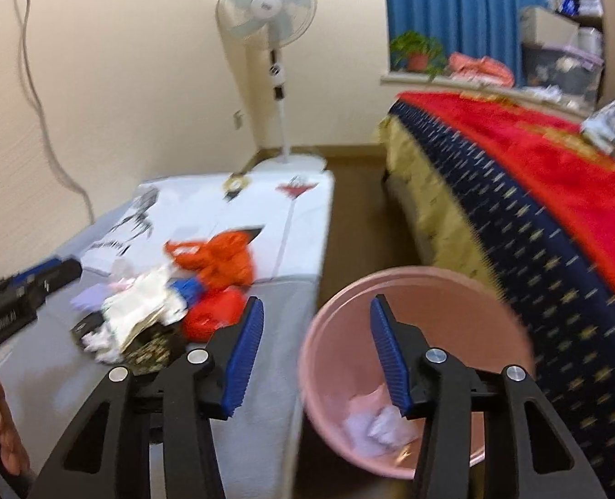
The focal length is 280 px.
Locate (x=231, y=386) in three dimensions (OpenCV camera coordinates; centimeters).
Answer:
(-2.2, 4.0, 7.3)

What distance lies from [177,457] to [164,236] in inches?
18.98

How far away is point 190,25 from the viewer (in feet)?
2.29

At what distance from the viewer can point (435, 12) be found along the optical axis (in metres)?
1.37

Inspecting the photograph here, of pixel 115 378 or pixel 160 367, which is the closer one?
pixel 115 378

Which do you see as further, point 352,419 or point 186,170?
point 186,170

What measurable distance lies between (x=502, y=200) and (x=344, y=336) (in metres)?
0.27

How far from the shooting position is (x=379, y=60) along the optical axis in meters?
1.23

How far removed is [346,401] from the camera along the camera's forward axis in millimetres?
444

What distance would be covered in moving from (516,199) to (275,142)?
1501 mm

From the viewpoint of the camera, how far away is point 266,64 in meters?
1.29

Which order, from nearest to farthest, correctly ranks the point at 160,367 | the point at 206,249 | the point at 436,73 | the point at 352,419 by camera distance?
the point at 160,367 → the point at 206,249 → the point at 352,419 → the point at 436,73

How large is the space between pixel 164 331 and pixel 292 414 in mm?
143

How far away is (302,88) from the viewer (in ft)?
4.46

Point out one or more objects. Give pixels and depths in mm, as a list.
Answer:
- pink bin [490,301]: 283 mm

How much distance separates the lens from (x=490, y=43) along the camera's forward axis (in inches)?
54.87

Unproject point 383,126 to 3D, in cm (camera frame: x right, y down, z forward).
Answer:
(31.6, -51.5, 106.7)

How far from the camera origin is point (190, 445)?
0.153ft
